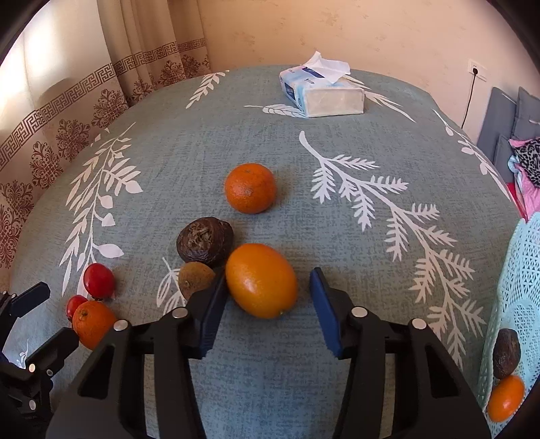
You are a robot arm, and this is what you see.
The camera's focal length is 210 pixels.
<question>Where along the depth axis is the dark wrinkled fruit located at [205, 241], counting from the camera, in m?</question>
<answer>0.128 m</answer>
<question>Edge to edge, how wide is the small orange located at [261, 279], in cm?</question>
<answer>3.5 cm</answer>
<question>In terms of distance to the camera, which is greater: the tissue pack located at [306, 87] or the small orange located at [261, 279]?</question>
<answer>The tissue pack</answer>
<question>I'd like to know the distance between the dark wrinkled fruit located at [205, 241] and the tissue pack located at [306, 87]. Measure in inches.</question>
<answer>8.7 in</answer>
